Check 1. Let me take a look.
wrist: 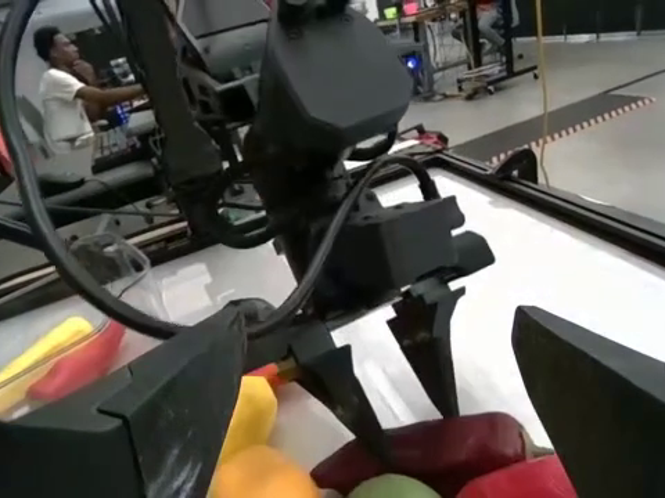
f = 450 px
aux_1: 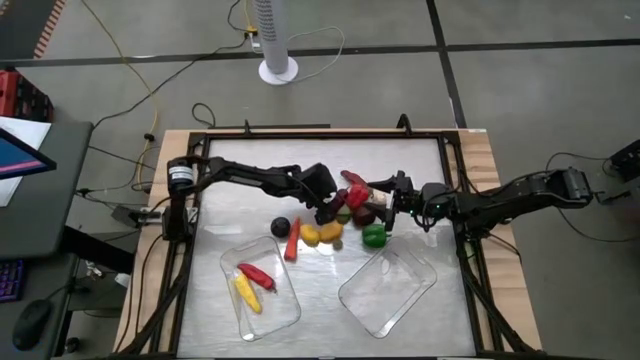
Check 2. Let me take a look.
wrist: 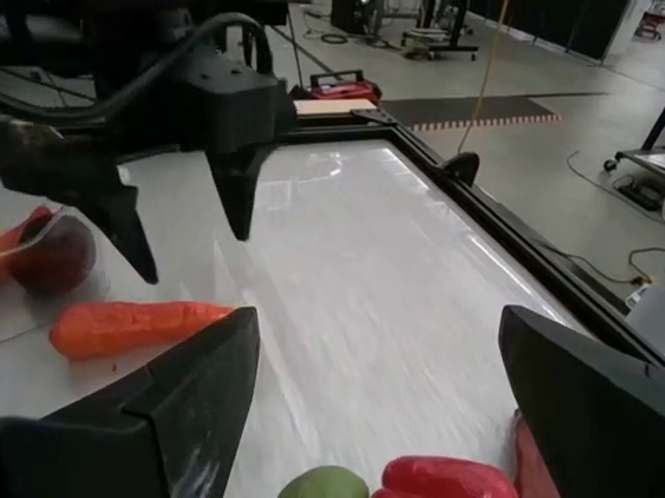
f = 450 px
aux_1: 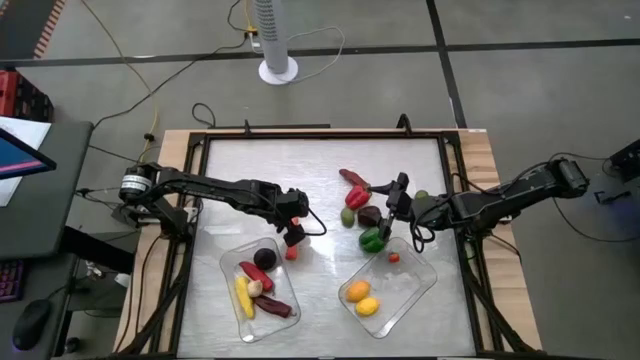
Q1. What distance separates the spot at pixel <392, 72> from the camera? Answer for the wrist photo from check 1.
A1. About 19.2cm

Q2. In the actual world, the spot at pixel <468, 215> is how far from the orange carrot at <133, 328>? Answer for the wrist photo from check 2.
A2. About 41.2cm

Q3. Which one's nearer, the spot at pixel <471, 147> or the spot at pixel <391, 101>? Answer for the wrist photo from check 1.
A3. The spot at pixel <391, 101>

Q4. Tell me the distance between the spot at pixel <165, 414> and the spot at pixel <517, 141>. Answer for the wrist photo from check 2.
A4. About 368.5cm

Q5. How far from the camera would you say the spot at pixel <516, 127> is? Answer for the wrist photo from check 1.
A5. About 361.0cm

